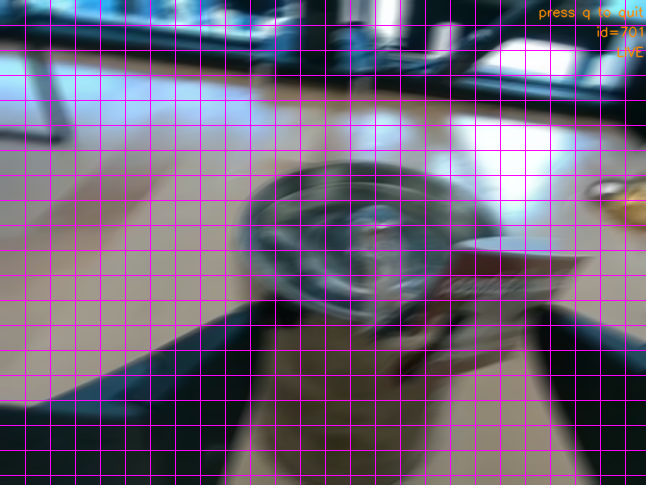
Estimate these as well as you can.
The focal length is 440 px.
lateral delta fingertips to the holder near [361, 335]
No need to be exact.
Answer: left: 1 cm
